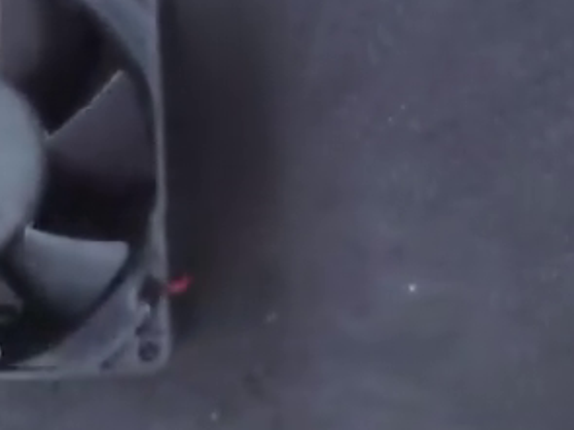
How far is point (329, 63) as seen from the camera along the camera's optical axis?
25.7 cm

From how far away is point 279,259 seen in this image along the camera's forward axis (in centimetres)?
25.5

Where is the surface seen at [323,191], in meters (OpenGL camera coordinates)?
(0.009, 0.006, -0.256)

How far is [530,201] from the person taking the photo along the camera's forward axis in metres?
0.259

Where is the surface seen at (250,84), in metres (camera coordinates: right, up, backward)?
(-0.009, 0.031, -0.255)

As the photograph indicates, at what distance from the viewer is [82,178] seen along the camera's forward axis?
22.6cm

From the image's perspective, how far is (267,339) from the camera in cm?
25.5

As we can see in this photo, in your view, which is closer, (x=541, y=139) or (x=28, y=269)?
(x=28, y=269)

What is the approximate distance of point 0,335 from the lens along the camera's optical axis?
223 mm

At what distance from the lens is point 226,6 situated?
0.255 m

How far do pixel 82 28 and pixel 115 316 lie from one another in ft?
0.204

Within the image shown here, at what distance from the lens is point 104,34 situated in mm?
226

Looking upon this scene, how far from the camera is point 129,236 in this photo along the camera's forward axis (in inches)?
8.86

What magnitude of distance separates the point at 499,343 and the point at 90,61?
11.9cm

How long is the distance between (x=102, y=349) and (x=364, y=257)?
7.0 cm

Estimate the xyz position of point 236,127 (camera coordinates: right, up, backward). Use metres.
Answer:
(-0.012, 0.021, -0.255)

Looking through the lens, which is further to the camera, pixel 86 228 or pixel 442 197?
pixel 442 197

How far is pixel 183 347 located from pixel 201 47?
0.072 m

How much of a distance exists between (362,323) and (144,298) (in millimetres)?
60

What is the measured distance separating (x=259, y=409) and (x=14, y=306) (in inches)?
2.59

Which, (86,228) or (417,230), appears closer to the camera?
(86,228)
